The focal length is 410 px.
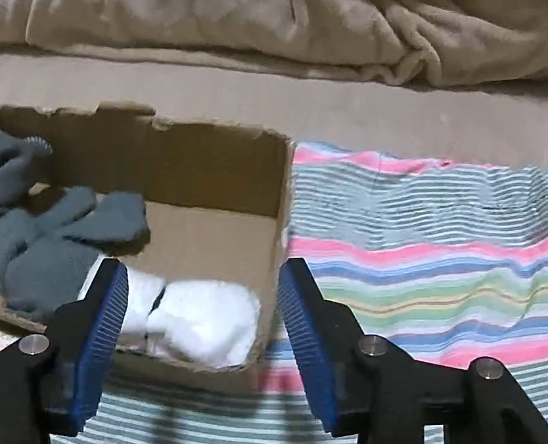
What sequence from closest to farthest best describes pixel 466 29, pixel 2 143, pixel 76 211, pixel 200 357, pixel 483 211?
1. pixel 200 357
2. pixel 2 143
3. pixel 76 211
4. pixel 483 211
5. pixel 466 29

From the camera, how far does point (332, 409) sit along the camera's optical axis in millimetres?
74

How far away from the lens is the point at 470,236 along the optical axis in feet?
0.872

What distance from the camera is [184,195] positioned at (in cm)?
24.7

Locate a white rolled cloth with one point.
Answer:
(203, 317)

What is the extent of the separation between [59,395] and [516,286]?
27.0cm

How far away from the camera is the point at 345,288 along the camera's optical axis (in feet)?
0.745

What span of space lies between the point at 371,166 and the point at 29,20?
426mm

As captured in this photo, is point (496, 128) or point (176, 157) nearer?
point (176, 157)

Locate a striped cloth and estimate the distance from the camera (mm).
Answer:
[439, 258], 246 mm

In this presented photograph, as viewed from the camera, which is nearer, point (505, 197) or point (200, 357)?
point (200, 357)

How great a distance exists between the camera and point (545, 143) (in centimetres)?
37.5

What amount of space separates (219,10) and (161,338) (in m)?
0.331

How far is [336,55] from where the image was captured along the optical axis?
39.3 centimetres

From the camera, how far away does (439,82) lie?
41.0 cm

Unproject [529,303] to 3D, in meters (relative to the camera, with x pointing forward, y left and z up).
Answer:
(0.229, -0.173, -0.060)

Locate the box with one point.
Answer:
(275, 192)

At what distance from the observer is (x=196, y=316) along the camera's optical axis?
0.566ft

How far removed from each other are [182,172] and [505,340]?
0.227 meters

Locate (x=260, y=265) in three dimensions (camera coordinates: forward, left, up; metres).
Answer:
(0.234, 0.007, -0.025)
